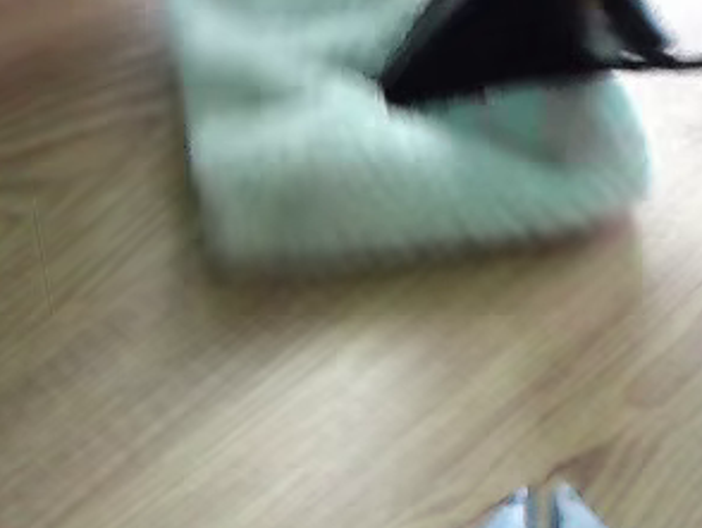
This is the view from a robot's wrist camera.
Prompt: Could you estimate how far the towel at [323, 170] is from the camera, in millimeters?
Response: It's about 329 millimeters away.

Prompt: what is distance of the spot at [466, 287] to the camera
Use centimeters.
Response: I'd estimate 31.3 centimeters.

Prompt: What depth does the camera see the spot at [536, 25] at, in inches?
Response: Estimated at 13.7 inches.

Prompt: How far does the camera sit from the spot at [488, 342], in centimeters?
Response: Roughly 29.9 centimeters from the viewpoint.

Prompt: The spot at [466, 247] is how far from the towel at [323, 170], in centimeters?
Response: roughly 4.9 centimeters

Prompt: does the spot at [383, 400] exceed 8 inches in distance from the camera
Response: yes

